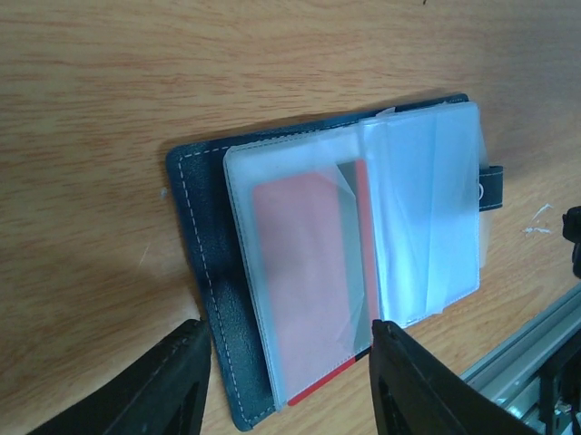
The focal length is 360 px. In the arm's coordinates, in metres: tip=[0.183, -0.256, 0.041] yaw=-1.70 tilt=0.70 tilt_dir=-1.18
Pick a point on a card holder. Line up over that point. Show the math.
Card holder: at (194, 165)
Where the gripper would land: (238, 306)
Gap right in the picture: about -0.013 m
Gap up in the picture: about 0.047 m
Picture right, in the arm's axes = (cos(yaw), sin(yaw)) = (cos(-1.70), sin(-1.70)) = (-0.129, -0.992)
Picture up, in the arm's axes = (-sin(yaw), cos(yaw)) = (0.992, -0.129)
Move = gap right * picture right + gap up * picture up = -0.013 * (-0.129, -0.992) + 0.047 * (0.992, -0.129) = (0.048, 0.007) m
Target = tip + move = (0.183, -0.256) + (0.048, 0.007) = (0.231, -0.249) m
Distance to move = sqrt(0.048^2 + 0.007^2) = 0.049 m
Lined up before the move (within 0.02 m)? 0.049 >= 0.02, so no
